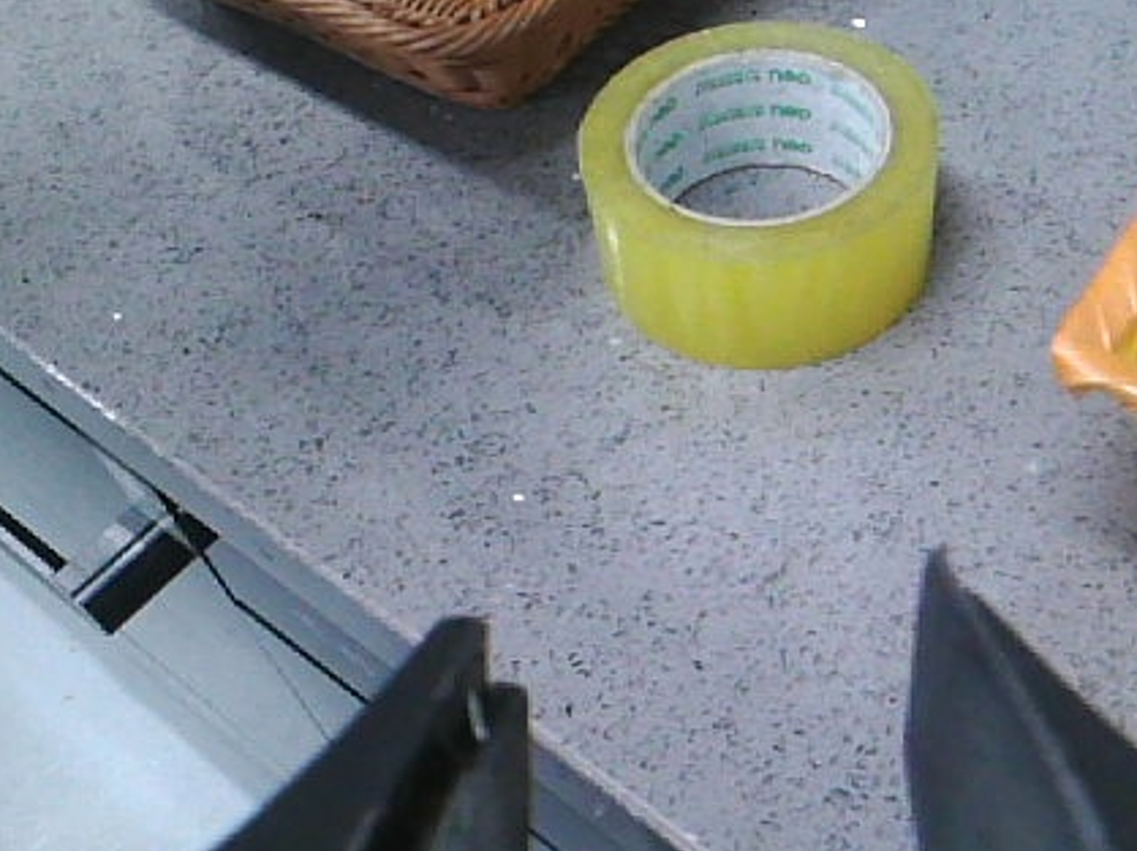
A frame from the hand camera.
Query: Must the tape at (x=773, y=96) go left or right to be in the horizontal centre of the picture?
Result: left
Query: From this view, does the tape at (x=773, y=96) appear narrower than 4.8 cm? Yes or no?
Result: no
